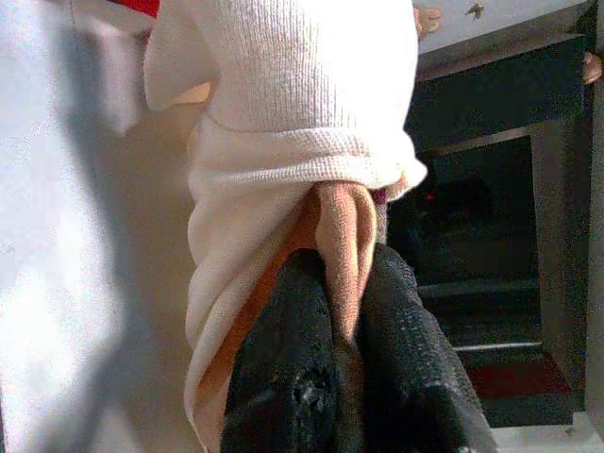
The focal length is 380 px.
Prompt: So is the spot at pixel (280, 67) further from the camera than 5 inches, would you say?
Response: nope

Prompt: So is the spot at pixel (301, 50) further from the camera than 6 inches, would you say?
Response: nope

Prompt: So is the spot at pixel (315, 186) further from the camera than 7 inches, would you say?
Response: nope

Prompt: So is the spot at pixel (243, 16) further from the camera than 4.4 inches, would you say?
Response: nope

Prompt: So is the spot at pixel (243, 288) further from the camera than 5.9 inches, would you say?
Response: nope

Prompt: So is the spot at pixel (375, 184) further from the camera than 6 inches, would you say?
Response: nope

